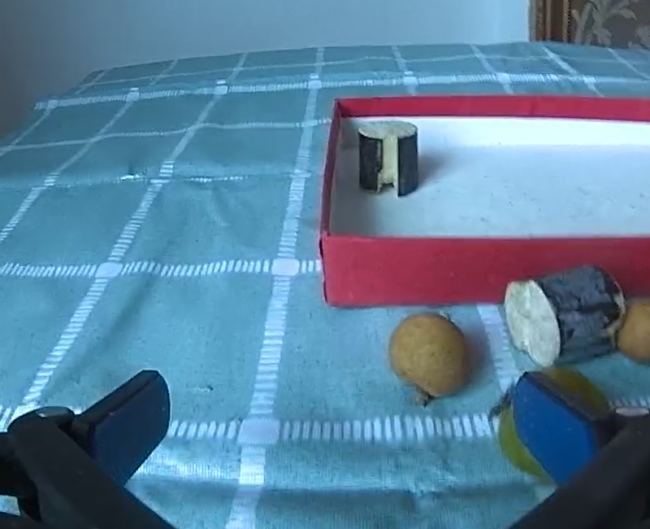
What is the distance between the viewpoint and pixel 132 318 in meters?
0.252

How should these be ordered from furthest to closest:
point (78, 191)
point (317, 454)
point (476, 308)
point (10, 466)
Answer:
point (78, 191) > point (476, 308) > point (317, 454) > point (10, 466)

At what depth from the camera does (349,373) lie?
8.55 inches

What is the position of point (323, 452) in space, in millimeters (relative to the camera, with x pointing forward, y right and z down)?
(186, -1, 60)

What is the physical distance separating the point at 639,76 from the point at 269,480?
57.4 cm

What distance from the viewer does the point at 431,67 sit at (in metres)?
0.593

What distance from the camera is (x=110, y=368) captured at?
0.224 m

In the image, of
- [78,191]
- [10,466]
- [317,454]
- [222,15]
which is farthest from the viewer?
[222,15]

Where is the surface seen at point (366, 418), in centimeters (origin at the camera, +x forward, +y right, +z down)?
(19.8, 1.3, 5.1)

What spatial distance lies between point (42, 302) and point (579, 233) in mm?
264

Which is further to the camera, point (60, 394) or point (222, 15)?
point (222, 15)

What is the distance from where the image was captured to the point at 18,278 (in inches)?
11.14

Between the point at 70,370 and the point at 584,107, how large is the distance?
350mm

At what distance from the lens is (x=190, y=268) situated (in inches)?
11.24

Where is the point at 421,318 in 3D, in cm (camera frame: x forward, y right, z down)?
(20.1, 3.2, 1.8)

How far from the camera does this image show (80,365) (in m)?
0.225

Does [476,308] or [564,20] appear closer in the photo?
[476,308]

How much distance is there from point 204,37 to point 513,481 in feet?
2.669

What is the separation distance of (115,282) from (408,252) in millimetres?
139

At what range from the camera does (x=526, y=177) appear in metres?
0.341

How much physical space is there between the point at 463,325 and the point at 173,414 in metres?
0.116

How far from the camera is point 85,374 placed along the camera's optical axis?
220 mm

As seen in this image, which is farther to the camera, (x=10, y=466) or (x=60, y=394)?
(x=60, y=394)
